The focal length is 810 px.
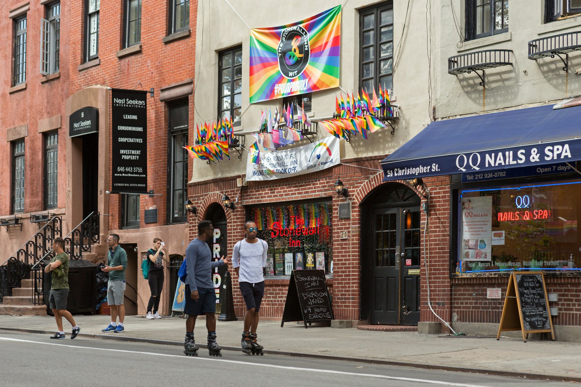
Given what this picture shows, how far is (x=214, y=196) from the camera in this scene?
18219 millimetres

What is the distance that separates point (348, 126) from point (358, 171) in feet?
2.84

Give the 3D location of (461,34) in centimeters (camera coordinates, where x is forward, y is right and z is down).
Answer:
(1334, 282, -264)

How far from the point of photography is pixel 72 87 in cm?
2311

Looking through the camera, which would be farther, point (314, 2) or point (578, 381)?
point (314, 2)

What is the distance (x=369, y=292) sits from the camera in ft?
48.8

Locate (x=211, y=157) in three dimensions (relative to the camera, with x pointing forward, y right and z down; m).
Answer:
(18.14, -1.79, -0.81)

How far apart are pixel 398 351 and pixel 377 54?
626 centimetres

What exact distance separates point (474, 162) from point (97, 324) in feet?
29.8

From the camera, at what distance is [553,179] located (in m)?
12.1

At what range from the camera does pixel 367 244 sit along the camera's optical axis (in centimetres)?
1492

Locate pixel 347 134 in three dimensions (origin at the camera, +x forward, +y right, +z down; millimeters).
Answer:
(14852, 1053, -1086)

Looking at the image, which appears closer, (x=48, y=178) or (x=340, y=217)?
(x=340, y=217)

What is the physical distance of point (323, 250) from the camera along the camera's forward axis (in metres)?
15.8

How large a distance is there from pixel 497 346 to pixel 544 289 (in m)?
1.38

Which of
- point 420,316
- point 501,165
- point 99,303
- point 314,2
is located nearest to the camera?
point 501,165

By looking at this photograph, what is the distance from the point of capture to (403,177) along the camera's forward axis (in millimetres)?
12578

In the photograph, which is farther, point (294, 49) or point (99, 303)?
point (99, 303)

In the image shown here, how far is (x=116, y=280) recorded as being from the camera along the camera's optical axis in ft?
47.3

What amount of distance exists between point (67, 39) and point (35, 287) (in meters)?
7.73

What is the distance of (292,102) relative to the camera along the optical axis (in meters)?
16.5

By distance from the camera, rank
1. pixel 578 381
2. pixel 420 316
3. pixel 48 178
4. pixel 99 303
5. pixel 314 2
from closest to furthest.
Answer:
pixel 578 381 < pixel 420 316 < pixel 314 2 < pixel 99 303 < pixel 48 178

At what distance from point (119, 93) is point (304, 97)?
5.36 metres
